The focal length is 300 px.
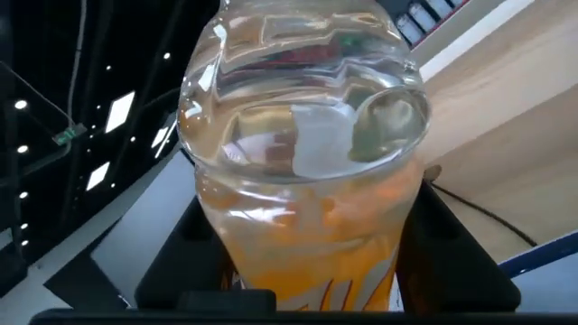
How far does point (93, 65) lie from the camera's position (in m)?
3.00

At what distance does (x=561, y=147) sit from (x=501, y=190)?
0.08 m

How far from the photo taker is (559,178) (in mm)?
311

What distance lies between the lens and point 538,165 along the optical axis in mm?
343

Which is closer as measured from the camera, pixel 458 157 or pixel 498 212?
pixel 498 212

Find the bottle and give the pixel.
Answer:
[302, 171]

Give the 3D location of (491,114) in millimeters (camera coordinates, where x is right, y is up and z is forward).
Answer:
(313, 74, 453)

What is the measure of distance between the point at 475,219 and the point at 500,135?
158 millimetres

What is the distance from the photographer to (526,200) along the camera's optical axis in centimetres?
32.2

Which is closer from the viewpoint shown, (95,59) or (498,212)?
(498,212)

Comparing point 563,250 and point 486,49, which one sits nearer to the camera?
point 563,250

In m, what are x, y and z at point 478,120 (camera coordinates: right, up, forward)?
(0.301, 0.066, 0.466)

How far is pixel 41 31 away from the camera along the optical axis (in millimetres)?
2439

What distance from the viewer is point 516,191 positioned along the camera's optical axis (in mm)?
343

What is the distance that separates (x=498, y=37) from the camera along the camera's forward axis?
1.295ft

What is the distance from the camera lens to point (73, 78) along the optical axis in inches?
114.79

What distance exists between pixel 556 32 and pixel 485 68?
80 millimetres

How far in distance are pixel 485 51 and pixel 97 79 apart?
11.964ft
